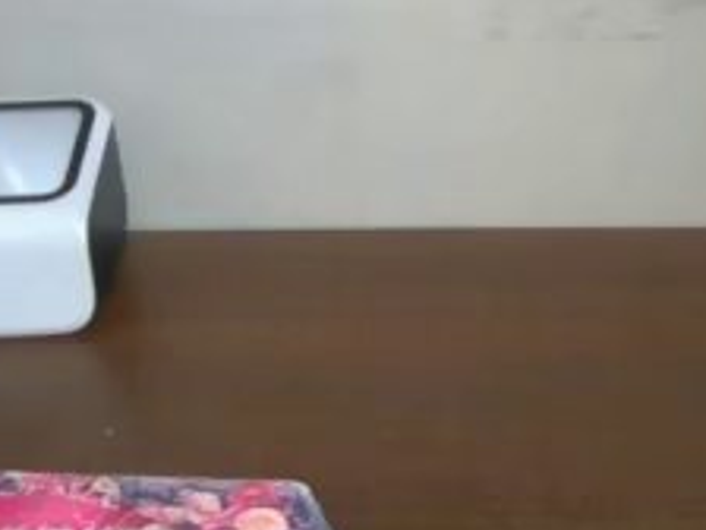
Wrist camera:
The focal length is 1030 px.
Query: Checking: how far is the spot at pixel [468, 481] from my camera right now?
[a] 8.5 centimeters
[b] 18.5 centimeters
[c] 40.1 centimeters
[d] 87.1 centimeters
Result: c
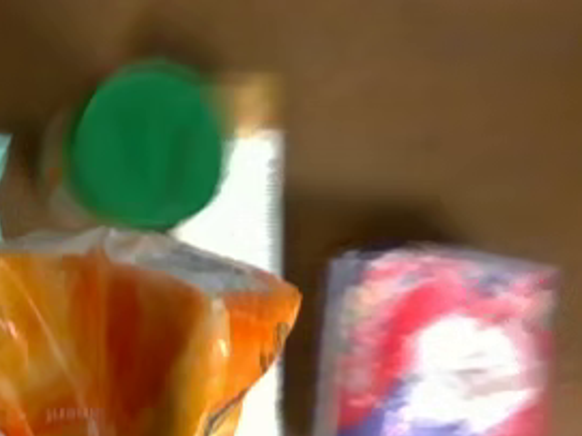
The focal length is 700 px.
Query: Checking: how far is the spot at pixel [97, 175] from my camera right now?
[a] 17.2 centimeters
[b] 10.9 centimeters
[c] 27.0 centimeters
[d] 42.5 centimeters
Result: c
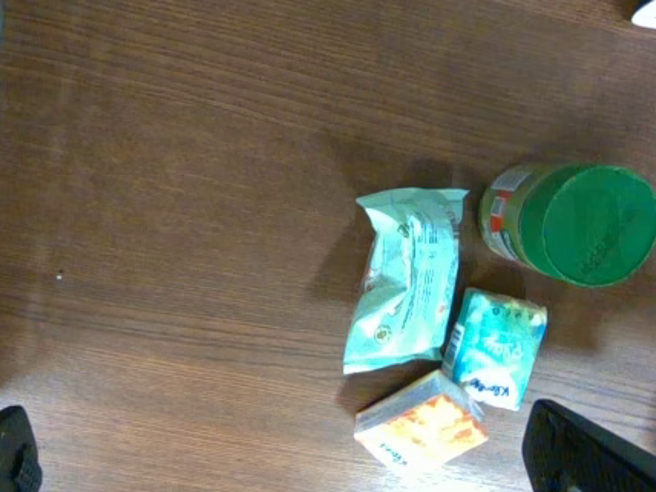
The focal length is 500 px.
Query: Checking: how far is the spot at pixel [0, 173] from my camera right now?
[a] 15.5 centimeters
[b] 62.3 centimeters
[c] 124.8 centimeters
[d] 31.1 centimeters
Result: d
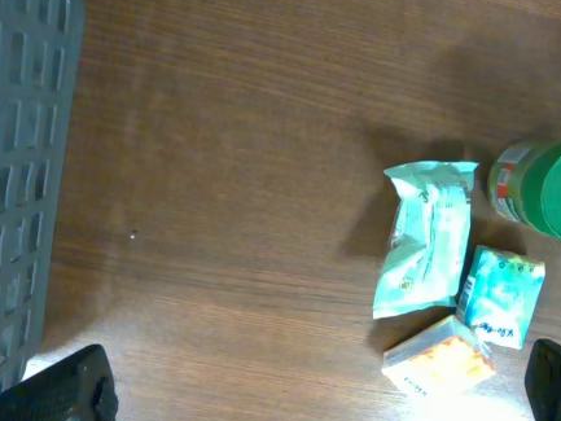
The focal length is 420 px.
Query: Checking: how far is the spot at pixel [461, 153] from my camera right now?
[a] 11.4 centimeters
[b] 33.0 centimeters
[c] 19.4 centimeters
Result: b
